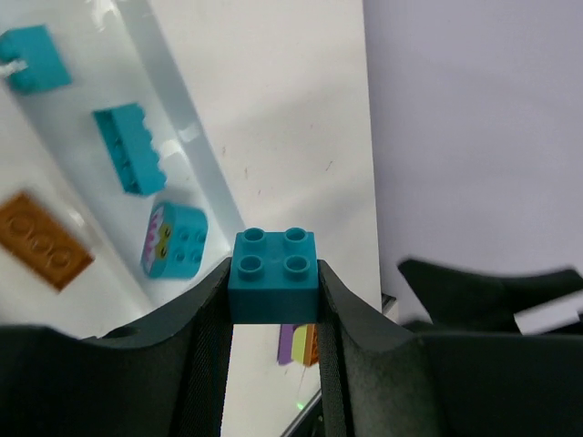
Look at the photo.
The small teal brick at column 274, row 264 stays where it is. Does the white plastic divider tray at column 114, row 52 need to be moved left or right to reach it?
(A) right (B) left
A
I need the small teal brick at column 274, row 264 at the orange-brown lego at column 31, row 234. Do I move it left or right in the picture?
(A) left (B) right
A
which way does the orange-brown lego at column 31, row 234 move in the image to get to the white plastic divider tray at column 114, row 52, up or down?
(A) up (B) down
A
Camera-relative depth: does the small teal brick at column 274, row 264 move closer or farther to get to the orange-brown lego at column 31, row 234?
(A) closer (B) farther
B
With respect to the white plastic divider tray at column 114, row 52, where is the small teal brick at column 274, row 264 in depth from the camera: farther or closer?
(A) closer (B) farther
A
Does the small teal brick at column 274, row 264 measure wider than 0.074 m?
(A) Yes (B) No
B
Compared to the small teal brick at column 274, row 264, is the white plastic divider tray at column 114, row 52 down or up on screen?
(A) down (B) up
B
